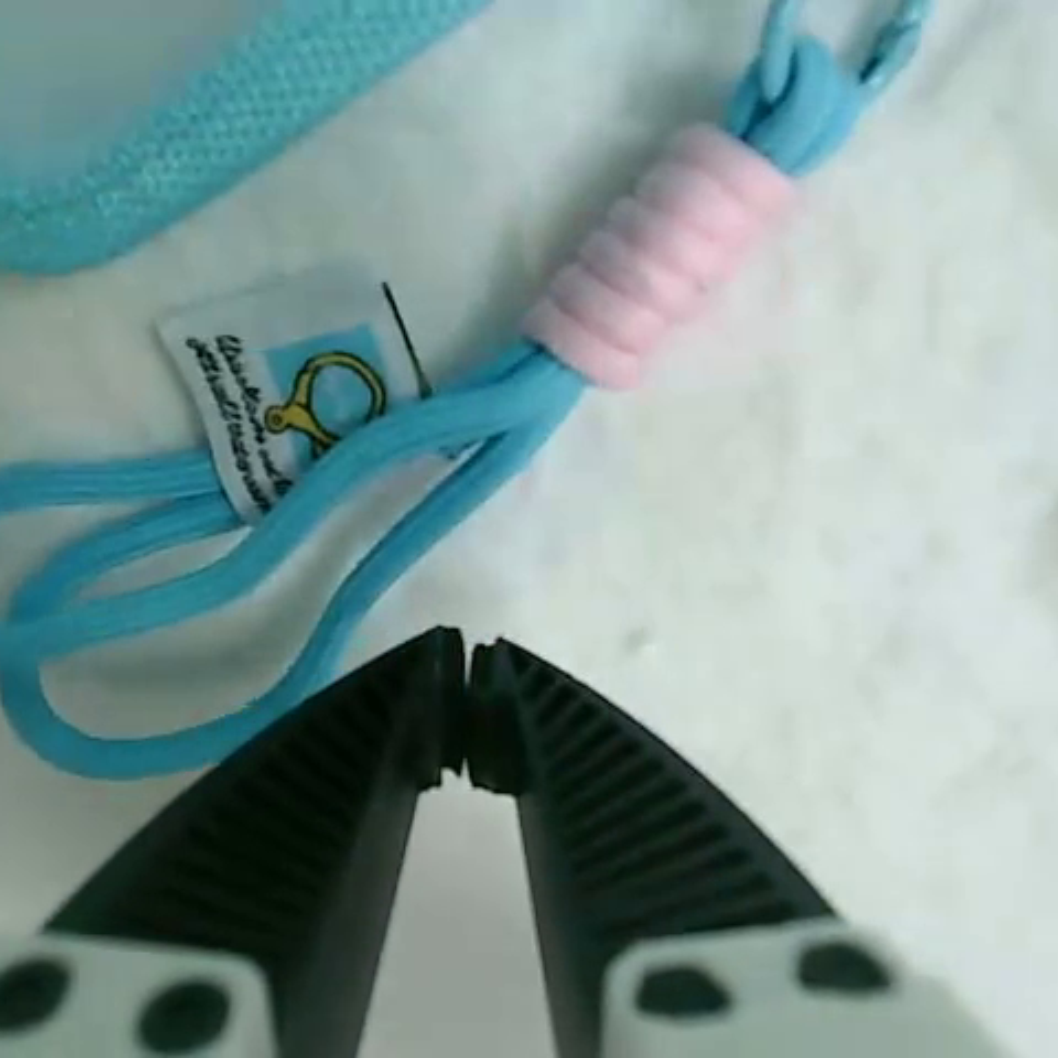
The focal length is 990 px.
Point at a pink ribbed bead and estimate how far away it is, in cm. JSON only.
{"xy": [675, 236], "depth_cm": 11.9}
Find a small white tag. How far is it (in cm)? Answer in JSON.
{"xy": [289, 362], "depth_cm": 13.1}
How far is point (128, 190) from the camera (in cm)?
11.5
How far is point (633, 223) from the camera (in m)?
0.120
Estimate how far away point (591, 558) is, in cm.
14.1
